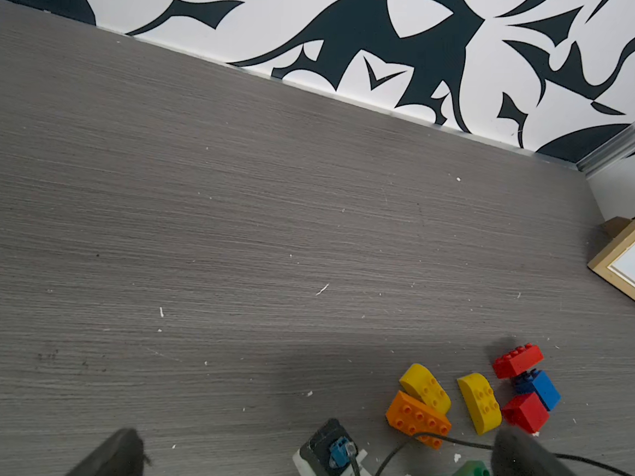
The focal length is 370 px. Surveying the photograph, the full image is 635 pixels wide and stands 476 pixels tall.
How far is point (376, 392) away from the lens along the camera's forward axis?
426mm

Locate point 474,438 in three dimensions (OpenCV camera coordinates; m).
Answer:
(0.190, 0.228, 0.445)

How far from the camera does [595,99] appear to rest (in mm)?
738

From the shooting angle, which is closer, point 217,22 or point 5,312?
point 5,312

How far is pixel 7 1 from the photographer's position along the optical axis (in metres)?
0.486

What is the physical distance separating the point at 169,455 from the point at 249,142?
1.225 ft

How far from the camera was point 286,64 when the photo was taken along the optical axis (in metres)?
0.614

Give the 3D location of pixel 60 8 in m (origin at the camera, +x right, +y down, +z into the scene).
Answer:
(-0.354, -0.295, 0.503)

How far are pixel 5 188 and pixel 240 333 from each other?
283mm

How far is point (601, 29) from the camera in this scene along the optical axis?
2.031 feet

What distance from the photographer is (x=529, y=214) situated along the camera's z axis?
701 millimetres

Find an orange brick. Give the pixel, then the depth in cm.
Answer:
(417,419), 39.7 cm

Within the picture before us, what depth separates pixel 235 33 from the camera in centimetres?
56.3

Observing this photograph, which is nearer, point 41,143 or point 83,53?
point 41,143

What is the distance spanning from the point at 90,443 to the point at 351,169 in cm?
45.3

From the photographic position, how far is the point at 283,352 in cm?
40.6

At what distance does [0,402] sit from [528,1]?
799 millimetres

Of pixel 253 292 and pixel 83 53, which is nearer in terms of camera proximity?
pixel 253 292

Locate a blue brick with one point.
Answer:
[541, 388]
